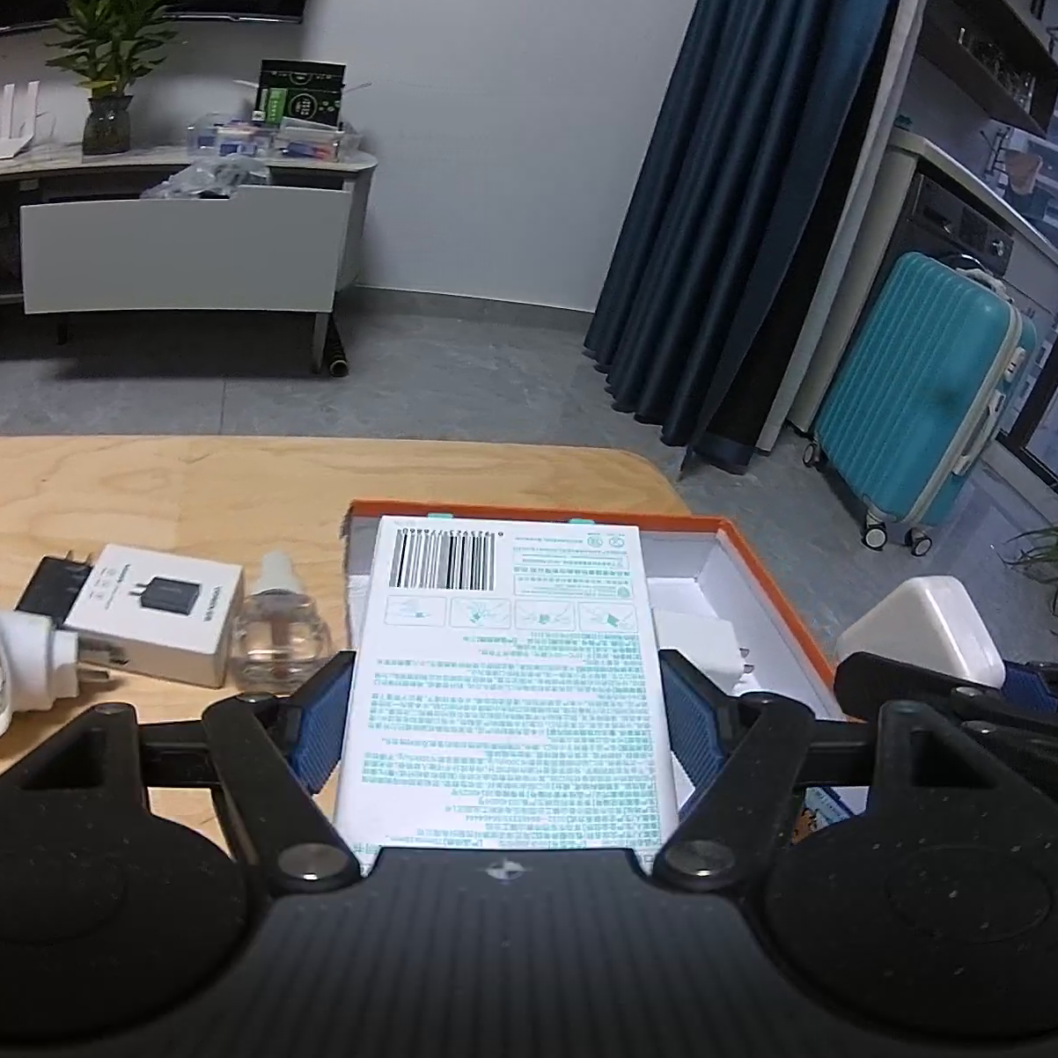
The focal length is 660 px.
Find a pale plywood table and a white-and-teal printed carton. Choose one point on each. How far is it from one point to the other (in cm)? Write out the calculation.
Pale plywood table: pixel (71, 494), depth ≈ 33.5 cm
White-and-teal printed carton: pixel (507, 670), depth ≈ 13.7 cm
Difference in the image plane ≈ 26.8 cm
Depth difference = 33.5 - 13.7 = 19.8 cm
Total distance = √(difference in the image plane² + depth difference²) = √(26.8² + 19.8²) = 33.3 cm
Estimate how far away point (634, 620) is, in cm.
14.8
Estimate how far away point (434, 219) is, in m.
1.500
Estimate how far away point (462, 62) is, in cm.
123.9
